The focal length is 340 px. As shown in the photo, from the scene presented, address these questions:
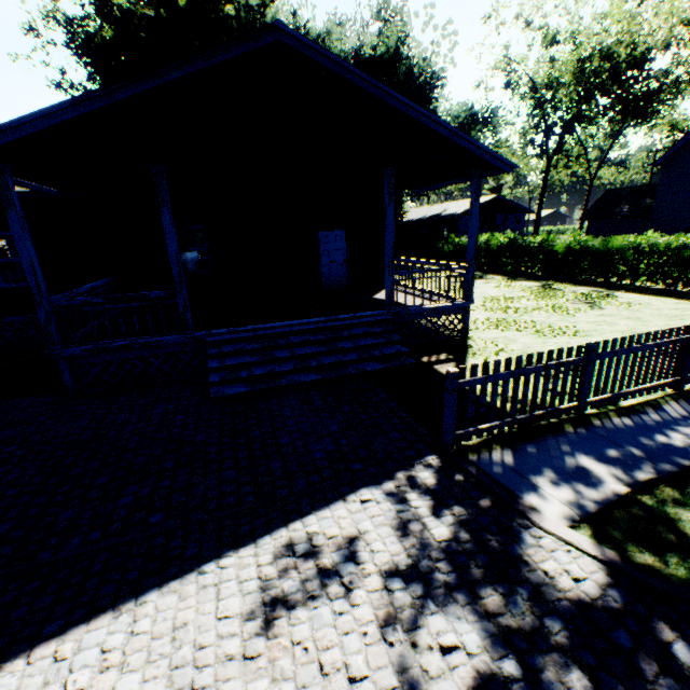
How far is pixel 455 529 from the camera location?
365cm

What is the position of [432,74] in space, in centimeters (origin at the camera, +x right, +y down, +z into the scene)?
(889, -2733, 3491)

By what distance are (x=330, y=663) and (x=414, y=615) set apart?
29.7 inches

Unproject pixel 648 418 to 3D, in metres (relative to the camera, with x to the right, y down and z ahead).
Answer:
(4.79, 1.17, 5.45)

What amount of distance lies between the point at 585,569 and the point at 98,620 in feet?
14.2

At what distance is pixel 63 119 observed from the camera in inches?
223

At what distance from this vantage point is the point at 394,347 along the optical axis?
8.43m

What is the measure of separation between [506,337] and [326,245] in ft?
23.6

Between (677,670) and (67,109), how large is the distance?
9803mm

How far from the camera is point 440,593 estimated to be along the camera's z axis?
3.01 metres

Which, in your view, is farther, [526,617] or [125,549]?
[125,549]

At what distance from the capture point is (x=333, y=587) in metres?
3.11

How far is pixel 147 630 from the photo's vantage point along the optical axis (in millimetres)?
2838

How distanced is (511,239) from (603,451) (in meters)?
21.7

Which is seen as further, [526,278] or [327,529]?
[526,278]

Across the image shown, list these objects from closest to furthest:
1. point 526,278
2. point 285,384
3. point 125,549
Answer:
point 125,549, point 285,384, point 526,278

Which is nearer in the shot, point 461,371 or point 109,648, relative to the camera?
point 109,648

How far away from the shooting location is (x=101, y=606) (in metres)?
3.06

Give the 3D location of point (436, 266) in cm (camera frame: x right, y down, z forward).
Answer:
(784, -672, 2967)

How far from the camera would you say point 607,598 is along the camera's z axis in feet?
9.56

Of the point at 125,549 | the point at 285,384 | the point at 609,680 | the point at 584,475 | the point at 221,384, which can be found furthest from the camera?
the point at 221,384

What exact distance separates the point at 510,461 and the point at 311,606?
307 cm

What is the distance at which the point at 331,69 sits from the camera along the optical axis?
673cm
